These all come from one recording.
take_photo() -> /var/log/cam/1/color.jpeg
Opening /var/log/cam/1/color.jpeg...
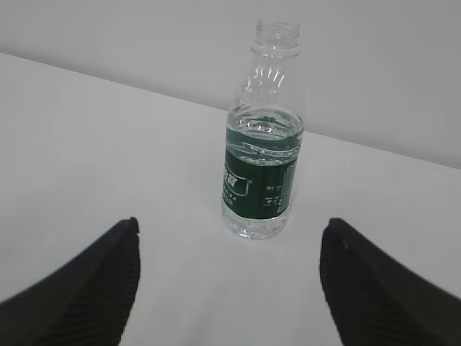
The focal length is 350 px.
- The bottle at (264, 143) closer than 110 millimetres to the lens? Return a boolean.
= false
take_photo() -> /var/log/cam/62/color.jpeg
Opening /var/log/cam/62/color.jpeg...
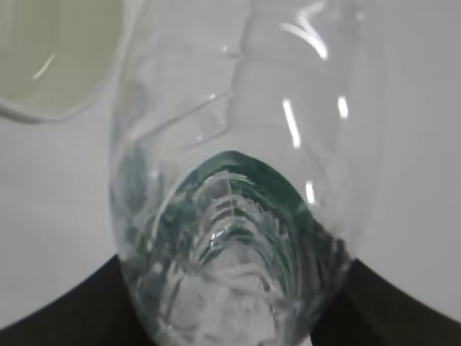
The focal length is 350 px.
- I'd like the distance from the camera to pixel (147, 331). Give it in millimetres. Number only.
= 95
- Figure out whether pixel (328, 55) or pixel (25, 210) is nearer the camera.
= pixel (25, 210)
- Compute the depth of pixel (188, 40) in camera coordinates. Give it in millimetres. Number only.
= 372
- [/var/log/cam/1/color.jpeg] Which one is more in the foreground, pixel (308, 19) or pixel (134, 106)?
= pixel (308, 19)
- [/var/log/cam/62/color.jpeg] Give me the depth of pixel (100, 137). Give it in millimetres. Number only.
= 385
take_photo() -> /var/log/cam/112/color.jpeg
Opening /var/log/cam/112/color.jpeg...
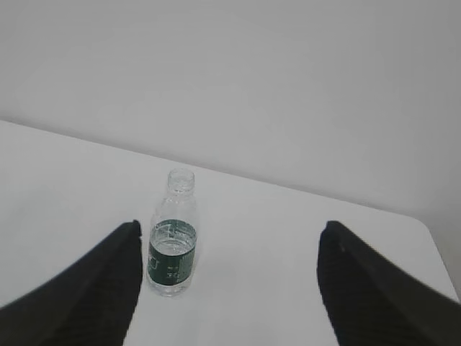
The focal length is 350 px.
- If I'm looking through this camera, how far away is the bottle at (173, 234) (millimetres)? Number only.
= 407
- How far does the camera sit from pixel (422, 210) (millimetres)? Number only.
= 697
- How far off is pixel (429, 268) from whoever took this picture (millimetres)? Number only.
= 571
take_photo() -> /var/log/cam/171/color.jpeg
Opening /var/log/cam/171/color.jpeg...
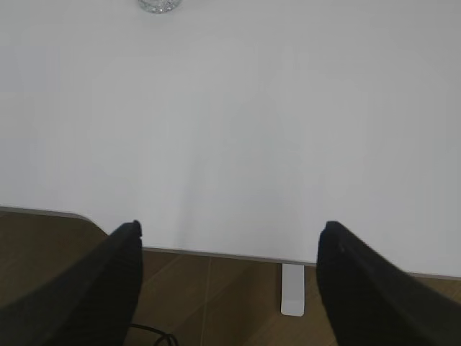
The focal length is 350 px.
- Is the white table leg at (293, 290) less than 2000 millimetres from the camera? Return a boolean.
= true
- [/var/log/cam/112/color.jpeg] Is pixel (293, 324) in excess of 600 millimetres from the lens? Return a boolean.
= false
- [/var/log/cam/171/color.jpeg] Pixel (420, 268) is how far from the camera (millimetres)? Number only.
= 320
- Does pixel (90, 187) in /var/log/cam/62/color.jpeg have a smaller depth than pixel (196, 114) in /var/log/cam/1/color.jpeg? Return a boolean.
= true
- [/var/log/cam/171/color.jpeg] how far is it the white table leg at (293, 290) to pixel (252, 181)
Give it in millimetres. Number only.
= 793
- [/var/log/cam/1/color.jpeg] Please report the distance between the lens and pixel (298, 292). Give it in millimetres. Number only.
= 264
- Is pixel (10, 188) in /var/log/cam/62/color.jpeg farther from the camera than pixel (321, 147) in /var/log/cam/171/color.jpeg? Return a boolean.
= false
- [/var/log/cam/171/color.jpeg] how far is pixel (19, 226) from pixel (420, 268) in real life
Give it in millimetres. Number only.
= 1158
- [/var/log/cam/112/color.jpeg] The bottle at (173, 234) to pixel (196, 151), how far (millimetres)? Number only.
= 335
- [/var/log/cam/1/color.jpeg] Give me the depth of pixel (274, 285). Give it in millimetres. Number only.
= 269
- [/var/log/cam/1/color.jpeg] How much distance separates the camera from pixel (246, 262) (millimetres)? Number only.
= 286
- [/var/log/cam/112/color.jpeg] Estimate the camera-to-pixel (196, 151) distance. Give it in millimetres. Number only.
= 726
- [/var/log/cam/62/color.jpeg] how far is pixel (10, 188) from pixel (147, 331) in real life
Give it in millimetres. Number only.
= 258
